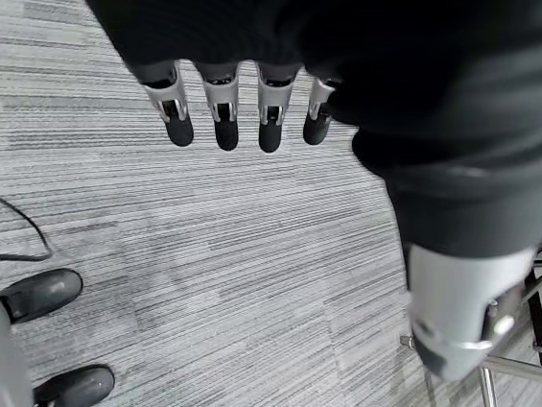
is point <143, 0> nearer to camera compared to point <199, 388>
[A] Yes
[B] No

[A]

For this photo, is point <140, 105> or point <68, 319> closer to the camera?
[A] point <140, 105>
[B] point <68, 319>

[B]

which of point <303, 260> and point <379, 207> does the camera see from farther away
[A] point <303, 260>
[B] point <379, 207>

[B]

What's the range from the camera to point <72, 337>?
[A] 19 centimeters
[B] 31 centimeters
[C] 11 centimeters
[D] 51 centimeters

[D]

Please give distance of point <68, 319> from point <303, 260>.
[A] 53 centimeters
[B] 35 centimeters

[A]

